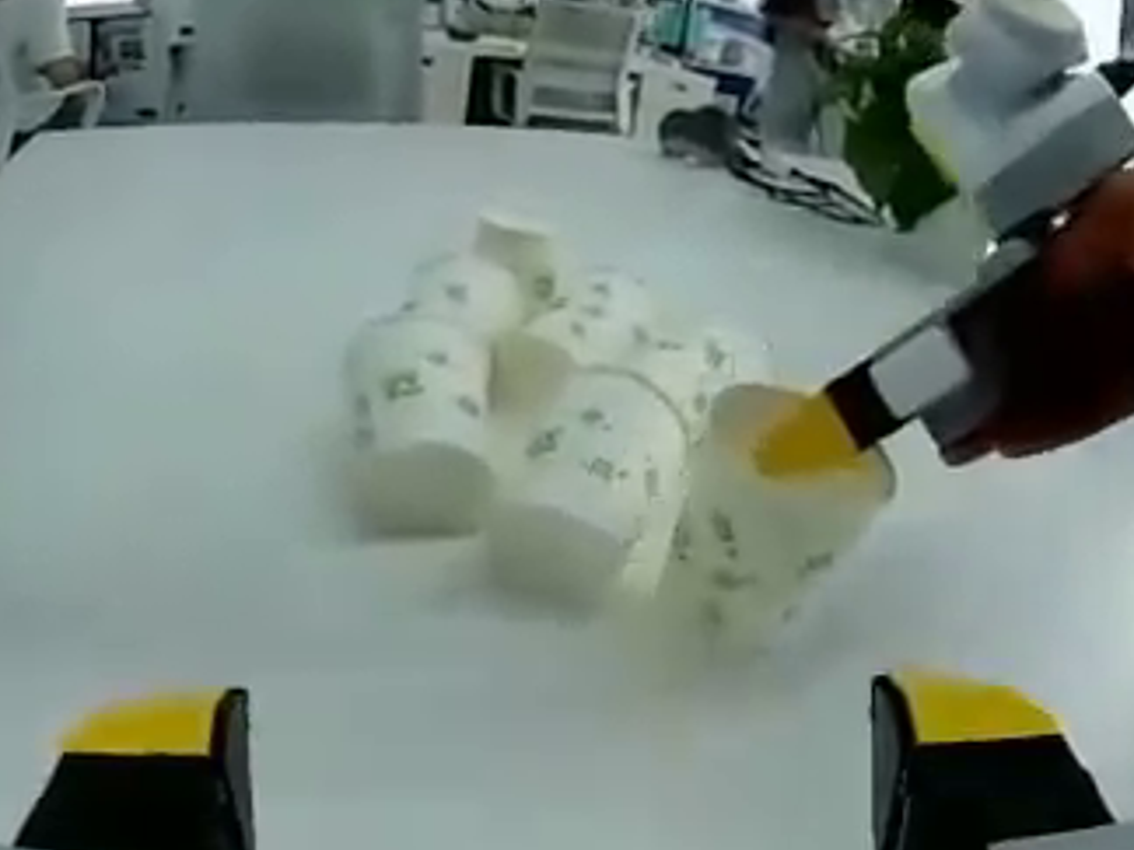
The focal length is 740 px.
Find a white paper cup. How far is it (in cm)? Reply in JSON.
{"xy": [596, 487], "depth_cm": 27.5}
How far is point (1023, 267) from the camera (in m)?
0.198
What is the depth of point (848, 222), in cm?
98.6
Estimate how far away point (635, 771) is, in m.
0.218
